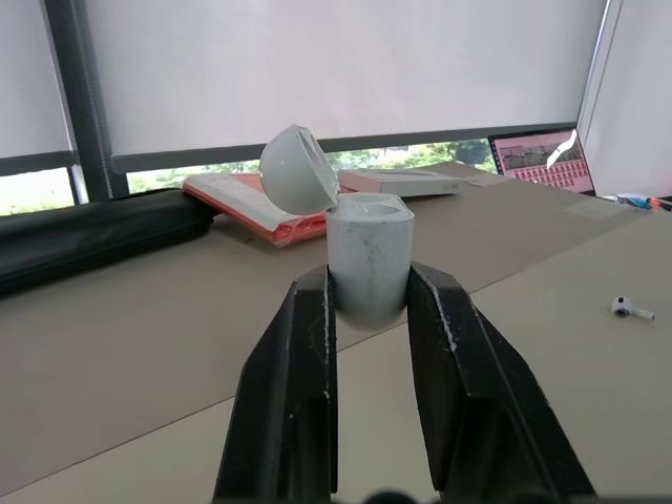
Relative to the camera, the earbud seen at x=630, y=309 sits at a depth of 32.6cm.
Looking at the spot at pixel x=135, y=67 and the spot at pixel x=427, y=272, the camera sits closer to the spot at pixel x=427, y=272.
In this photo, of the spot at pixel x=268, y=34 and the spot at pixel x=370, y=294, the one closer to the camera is the spot at pixel x=370, y=294.
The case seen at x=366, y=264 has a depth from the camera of 9.0cm.
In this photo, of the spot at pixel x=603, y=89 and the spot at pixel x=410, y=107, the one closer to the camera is the spot at pixel x=410, y=107.
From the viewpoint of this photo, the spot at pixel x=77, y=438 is 21.0cm away.
